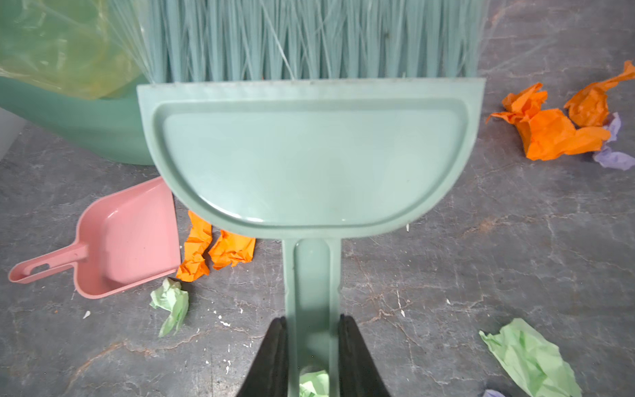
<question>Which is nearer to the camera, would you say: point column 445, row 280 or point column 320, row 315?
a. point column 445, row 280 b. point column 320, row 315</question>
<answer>b. point column 320, row 315</answer>
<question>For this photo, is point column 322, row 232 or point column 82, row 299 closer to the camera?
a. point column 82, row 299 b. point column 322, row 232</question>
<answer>b. point column 322, row 232</answer>
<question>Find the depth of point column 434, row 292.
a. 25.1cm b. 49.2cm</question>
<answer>a. 25.1cm</answer>
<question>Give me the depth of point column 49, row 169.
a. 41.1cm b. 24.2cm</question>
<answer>a. 41.1cm</answer>
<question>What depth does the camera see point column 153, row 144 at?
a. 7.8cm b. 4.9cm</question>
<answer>a. 7.8cm</answer>
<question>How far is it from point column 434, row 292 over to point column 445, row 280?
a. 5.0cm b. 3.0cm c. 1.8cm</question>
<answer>c. 1.8cm</answer>
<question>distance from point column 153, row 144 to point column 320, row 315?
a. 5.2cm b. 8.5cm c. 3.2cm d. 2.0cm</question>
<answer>b. 8.5cm</answer>
